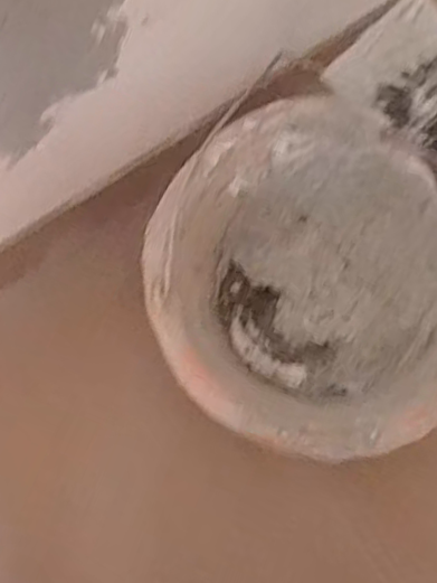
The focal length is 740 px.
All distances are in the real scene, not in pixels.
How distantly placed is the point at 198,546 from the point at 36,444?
0.17 m

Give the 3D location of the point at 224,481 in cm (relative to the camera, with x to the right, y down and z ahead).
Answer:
(0.5, 16.6, 64.1)

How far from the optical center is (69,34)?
0.42m

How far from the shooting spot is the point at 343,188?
0.61 metres

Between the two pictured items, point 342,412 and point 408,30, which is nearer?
point 408,30

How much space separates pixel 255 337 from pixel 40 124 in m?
0.28

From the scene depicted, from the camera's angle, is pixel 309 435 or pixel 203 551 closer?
pixel 309 435

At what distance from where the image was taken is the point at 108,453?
2.130 feet

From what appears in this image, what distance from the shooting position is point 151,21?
1.484 ft

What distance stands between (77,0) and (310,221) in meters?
0.31

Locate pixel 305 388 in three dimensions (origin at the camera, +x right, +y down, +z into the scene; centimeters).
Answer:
(7.6, 8.5, 64.5)

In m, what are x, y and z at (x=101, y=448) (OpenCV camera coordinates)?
(-0.104, 0.139, 0.651)

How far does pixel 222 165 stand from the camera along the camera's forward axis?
1.778ft

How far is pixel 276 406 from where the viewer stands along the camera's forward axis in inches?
19.77

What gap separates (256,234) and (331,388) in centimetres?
14.9

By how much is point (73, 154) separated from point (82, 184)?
2.07 inches

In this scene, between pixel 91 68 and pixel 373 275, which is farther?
pixel 373 275

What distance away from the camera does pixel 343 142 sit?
56.5 cm

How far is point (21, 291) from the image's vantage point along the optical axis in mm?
665

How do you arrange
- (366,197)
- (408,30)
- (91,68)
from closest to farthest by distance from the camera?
(408,30), (91,68), (366,197)

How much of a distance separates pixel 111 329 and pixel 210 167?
0.20 m

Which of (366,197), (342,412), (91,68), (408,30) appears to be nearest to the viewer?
(408,30)

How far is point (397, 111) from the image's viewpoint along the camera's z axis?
0.43m
